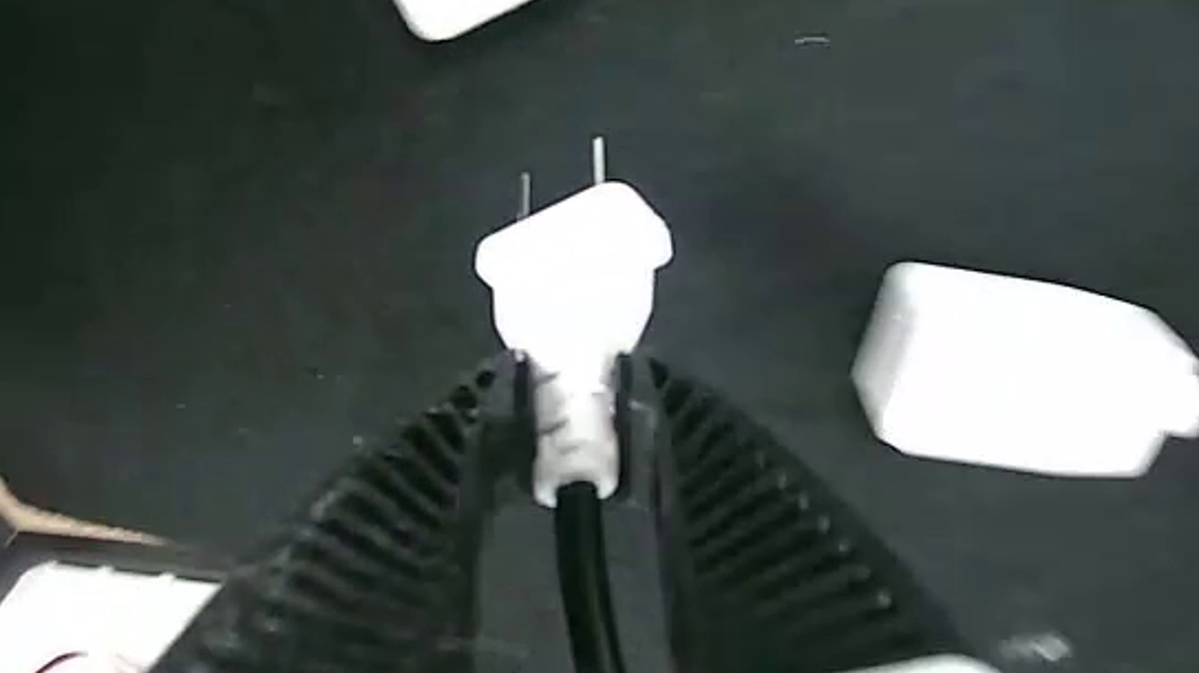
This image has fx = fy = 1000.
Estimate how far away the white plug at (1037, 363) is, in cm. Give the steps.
True size: about 3.4 cm
Endpoints: (1021, 469), (1049, 285)
Apparent size = sqrt((1049 - 1021)^2 + (469 - 285)^2) = 186 px
Depth = focal length * true size / apparent size = 1000 * 3.4 / 186 = 18.3 cm
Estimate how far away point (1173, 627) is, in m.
0.227
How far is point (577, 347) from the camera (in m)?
0.132
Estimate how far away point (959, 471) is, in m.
0.210
